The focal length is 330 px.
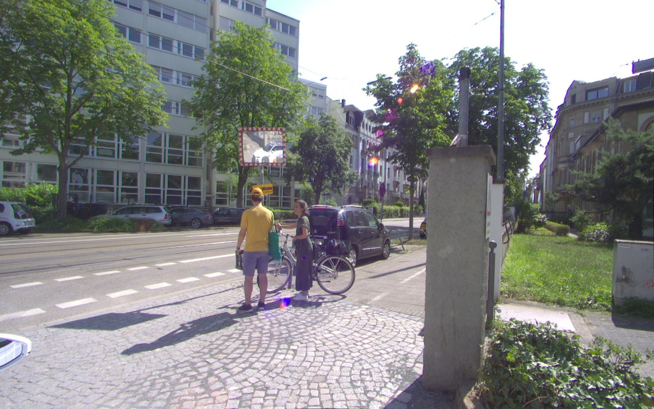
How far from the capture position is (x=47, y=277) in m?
6.90

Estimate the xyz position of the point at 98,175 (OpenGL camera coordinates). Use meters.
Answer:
(-19.58, 2.94, -28.59)

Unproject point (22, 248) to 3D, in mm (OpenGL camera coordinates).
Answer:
(-9638, -1153, -10582)

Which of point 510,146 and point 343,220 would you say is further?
point 510,146

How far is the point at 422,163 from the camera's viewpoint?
16777 mm

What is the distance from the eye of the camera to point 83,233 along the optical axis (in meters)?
16.5

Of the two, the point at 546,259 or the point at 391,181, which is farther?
the point at 391,181

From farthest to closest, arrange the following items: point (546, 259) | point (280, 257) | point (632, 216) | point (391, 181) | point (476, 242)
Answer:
point (391, 181)
point (632, 216)
point (546, 259)
point (280, 257)
point (476, 242)

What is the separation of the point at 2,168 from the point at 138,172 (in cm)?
879

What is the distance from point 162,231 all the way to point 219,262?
12028mm

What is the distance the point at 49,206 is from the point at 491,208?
26.5 m

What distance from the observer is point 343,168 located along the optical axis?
3829 centimetres

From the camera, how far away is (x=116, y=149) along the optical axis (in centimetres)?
2921

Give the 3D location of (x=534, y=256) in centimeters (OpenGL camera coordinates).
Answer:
(599, -128, -968)

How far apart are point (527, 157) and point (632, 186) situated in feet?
38.7

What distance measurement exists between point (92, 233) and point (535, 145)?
99.6 ft

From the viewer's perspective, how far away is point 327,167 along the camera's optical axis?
39.3 m

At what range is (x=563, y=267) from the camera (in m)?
7.19

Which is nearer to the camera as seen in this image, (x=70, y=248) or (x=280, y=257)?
(x=280, y=257)

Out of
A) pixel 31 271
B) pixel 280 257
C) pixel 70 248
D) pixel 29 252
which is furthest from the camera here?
pixel 70 248

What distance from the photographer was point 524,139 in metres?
24.8

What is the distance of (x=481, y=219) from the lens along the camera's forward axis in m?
2.62

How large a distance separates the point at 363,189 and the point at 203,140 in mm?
34328
